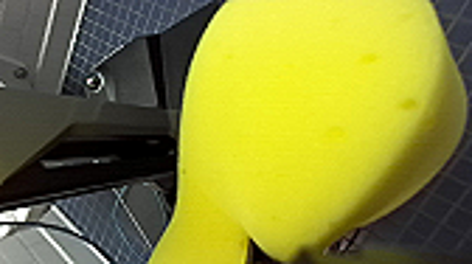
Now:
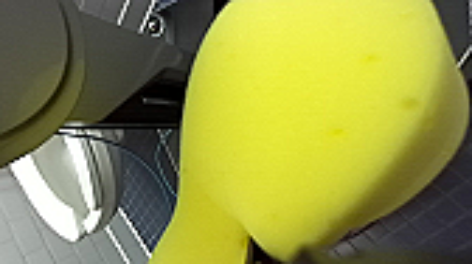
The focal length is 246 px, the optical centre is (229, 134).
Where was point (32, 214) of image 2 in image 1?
out of view
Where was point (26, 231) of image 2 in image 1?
out of view
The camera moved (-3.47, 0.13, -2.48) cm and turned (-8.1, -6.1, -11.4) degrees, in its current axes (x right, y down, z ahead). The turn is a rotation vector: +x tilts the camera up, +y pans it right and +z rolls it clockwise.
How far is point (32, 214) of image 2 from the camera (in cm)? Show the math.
Same point in image 1: out of view, so can't triangulate
Estimated depth ~ 100.6 cm
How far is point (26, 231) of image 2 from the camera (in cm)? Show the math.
Same point in image 1: out of view, so can't triangulate
Estimated depth ~ 95.9 cm
